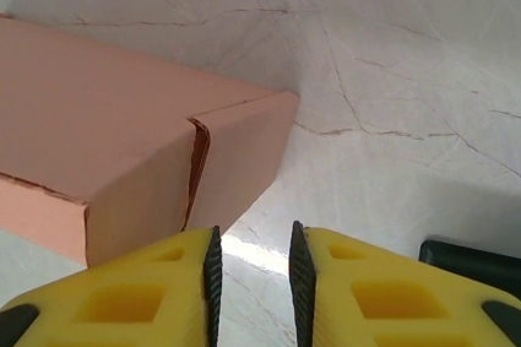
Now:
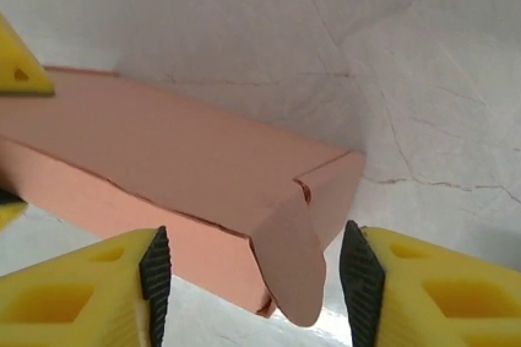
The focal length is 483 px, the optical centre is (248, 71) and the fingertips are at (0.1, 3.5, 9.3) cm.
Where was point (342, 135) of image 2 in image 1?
[279, 81]
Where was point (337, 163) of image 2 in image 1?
[258, 103]
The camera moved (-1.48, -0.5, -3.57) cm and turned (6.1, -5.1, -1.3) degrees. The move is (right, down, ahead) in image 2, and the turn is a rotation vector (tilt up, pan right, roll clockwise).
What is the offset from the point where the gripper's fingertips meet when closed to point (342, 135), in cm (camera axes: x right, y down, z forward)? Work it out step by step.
In image 1: (279, 81)
Lens distortion: small
Without the rotation = (279, 81) rotated by (-6.1, 5.1, 1.3) degrees = (322, 134)
Disparity in x = 322 - 342 = -20 px
Pixels from centre = 322 - 248 = 74 px
Depth = (focal length * move right - pixels from centre * move ahead) / disparity = (483 * (-1.48) - 74 * (-3.57)) / (-20) = (-714.84 - (-264.18)) / (-20) = -450.66 / (-20) = 22.5 cm
Right of the camera = (x - centre x) * depth / focal length = (342 - 248) * 22.5 / 483 = 4.4 cm
Down from the camera = (y - centre y) * depth / focal length = (135 - 71) * 22.5 / 483 = 3.0 cm
Offset = (right, down, depth) - fingertips = (4.4, 3.0, 22.5) - (0.1, 3.5, 9.3) = (4.3, -0.5, 13.2) cm
Is that point where the fingertips would close? no
